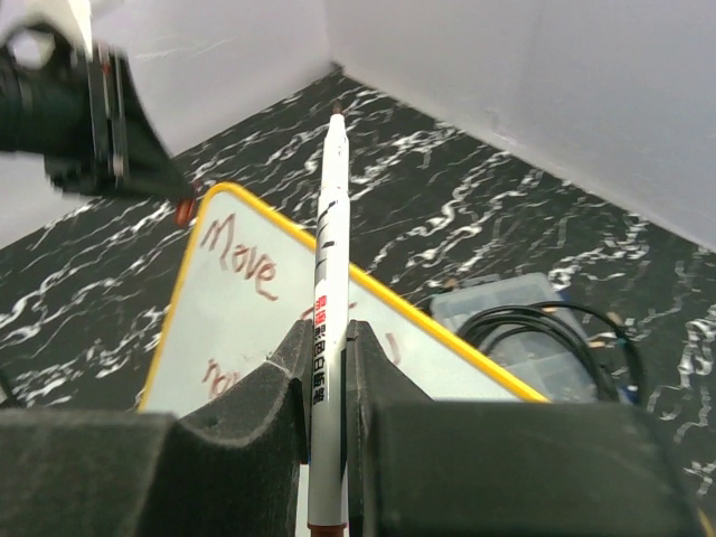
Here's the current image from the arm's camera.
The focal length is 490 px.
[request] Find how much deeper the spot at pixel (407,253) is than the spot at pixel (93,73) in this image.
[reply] The spot at pixel (407,253) is 11.7 inches farther back.
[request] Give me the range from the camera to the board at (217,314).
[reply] About 13.8 inches.
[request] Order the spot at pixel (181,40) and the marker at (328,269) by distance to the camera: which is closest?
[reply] The closer one is the marker at (328,269).
